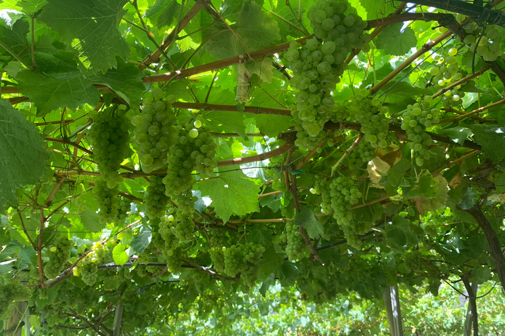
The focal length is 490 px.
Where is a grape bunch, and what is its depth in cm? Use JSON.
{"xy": [187, 163], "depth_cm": 87.2}
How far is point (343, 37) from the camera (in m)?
0.763
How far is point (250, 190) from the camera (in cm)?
141.2
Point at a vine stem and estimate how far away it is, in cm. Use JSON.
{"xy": [410, 60], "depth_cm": 98.0}
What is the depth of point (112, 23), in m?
0.775
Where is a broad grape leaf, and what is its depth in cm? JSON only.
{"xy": [56, 91], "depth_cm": 85.9}
